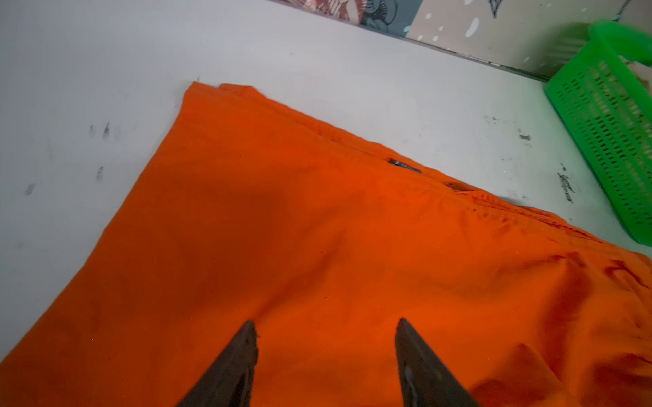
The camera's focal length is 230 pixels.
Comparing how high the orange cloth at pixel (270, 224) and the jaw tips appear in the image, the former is higher.
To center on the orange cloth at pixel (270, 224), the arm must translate left.
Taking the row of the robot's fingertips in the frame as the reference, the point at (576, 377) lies below it.
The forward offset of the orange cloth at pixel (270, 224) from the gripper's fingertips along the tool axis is 10.2 centimetres.
